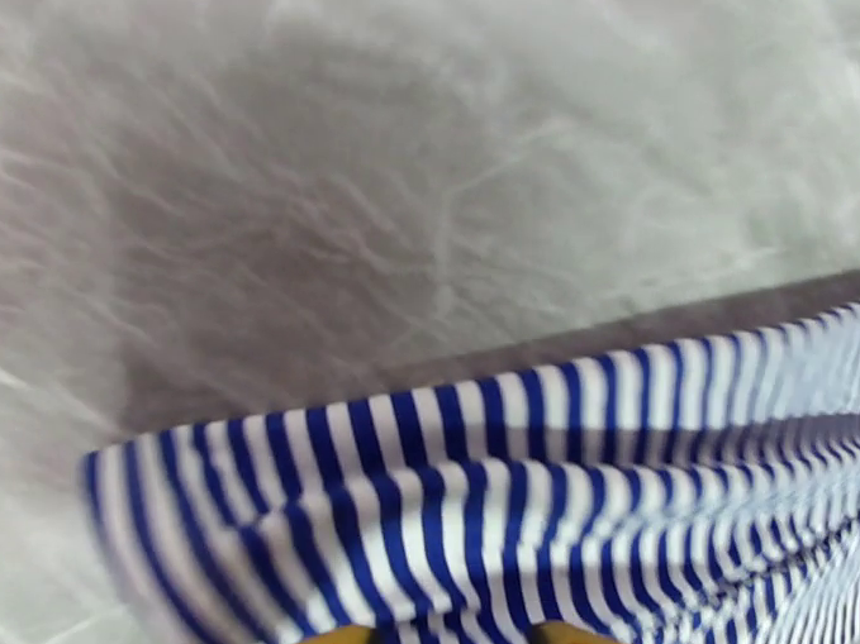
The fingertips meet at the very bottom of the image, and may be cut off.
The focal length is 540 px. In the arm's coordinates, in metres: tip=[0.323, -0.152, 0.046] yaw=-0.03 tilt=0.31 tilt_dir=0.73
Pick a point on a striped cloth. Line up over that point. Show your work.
Striped cloth: pixel (708, 501)
Spot straight below the gripper: (439, 562)
Error right in the picture ≈ 0.077 m
Error up in the picture ≈ 0.003 m
Picture right, in the arm's axes = (cos(yaw), sin(yaw)) = (cos(-0.03), sin(-0.03)) = (1.000, -0.030)
Picture up, in the arm's axes = (-sin(yaw), cos(yaw)) = (0.030, 1.000)
Move = error right × picture right + error up × picture up = 0.077 × (1.000, -0.030) + 0.003 × (0.030, 1.000) = (0.077, 0.001) m
New position = tip + move = (0.323, -0.152) + (0.077, 0.001) = (0.400, -0.151) m
Length of the move = √(0.077² + 0.001²) = 0.077 m
Already lined up (within 0.02 m)? 0.077 ≥ 0.02, so no
